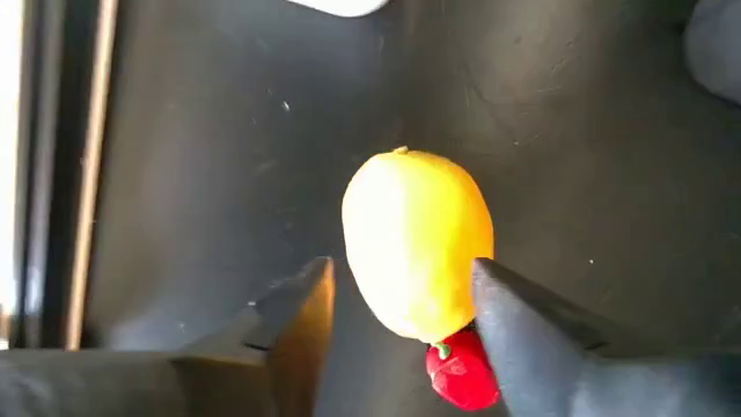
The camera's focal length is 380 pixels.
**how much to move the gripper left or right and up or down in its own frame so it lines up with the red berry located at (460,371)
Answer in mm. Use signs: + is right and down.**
(27, 62)

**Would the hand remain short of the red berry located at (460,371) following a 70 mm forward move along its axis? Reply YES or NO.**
NO

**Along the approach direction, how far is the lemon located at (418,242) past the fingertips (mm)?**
9

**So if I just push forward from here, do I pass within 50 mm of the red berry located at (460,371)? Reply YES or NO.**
NO

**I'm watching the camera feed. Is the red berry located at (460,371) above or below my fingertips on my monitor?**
below

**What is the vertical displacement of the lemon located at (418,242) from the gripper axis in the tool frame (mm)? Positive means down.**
-7

